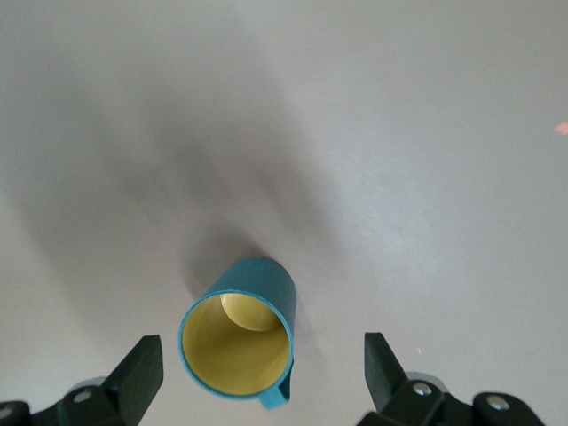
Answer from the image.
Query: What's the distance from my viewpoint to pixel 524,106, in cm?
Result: 27.9 centimetres.
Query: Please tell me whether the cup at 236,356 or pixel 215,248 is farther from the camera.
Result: Pixel 215,248.
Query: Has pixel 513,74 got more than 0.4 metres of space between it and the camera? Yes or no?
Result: No.
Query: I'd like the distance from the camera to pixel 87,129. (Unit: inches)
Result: 12.5 inches.
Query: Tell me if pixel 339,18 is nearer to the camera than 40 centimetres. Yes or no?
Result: Yes.
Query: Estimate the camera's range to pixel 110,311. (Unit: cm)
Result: 34.3 centimetres.
